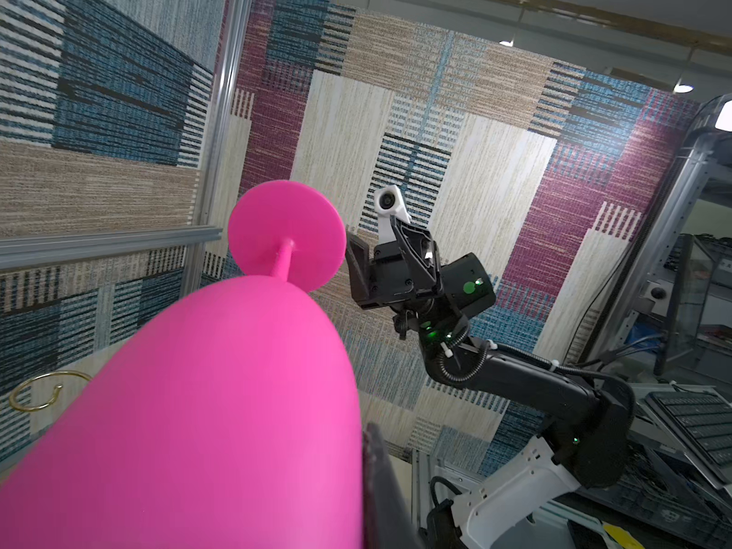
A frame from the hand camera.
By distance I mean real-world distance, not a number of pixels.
How far is point (24, 247) located from point (63, 57)?
Answer:
26.2 centimetres.
does the camera sit more than 30 centimetres from point (683, 240)
Reply YES or NO.
Answer:
YES.
which is nearer, point (363, 194) or point (24, 247)
Answer:
Point (24, 247).
Estimate how far from the lens point (63, 57) is.
Answer:
42.2 centimetres.
